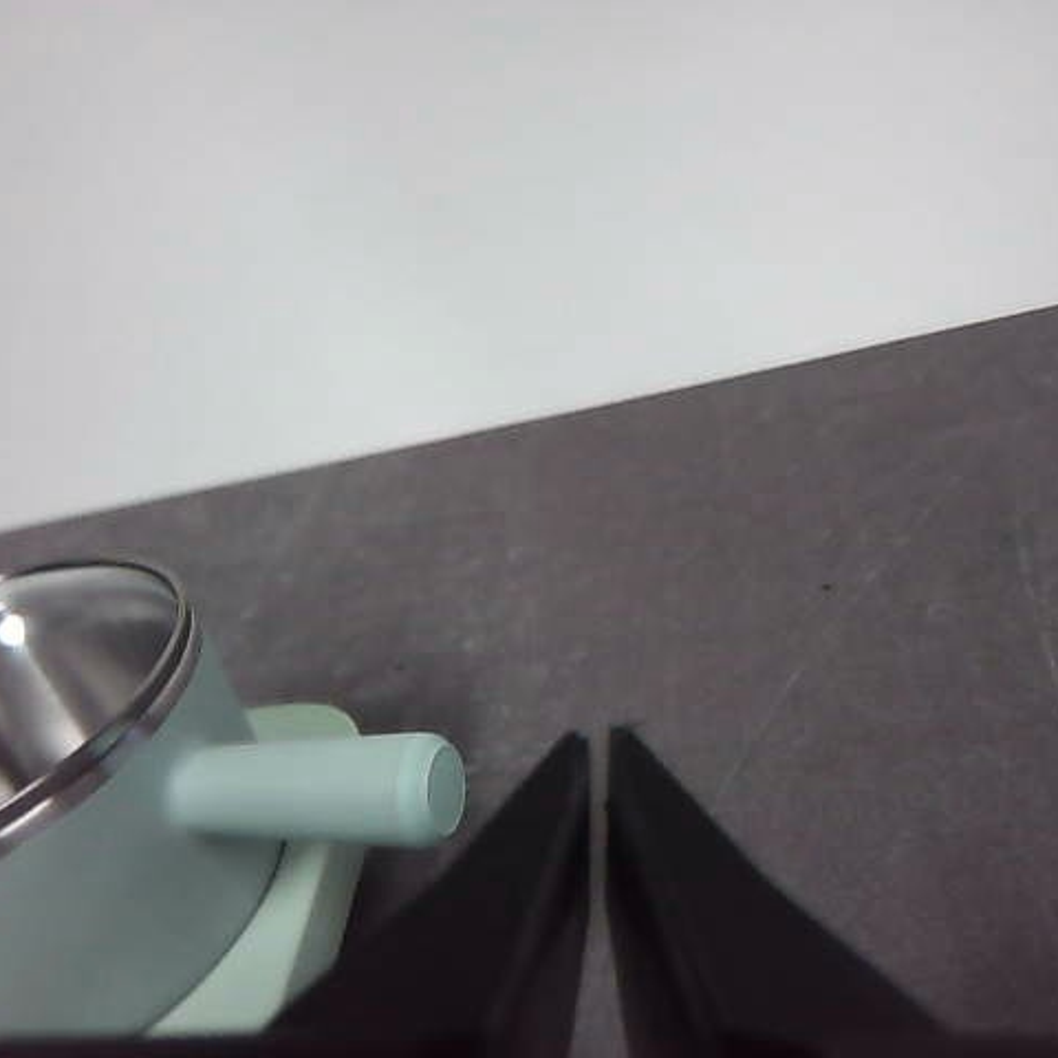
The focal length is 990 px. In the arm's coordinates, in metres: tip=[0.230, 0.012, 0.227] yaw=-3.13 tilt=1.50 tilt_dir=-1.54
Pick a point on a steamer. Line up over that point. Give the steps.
Steamer: pixel (71, 882)
Going straight down, the gripper lands: below the image
Offset right in the image ≈ -0.169 m
Offset up in the image ≈ 0.104 m
Image right, in the arm's axes = (cos(yaw), sin(yaw)) = (cos(-3.13), sin(-3.13)) = (-1.000, -0.012)
Image up, in the arm's axes = (-sin(yaw), cos(yaw)) = (0.012, -1.000)
Move = offset right × image right + offset up × image up = -0.169 × (-1.000, -0.012) + 0.104 × (0.012, -1.000) = (0.170, -0.102) m
Target = tip + move = (0.230, 0.012) + (0.170, -0.102) = (0.400, -0.090) m
Length of the move = √(0.170² + (-0.102)²) = 0.198 m
Already lined up (within 0.02 m)? 0.198 ≥ 0.02, so no
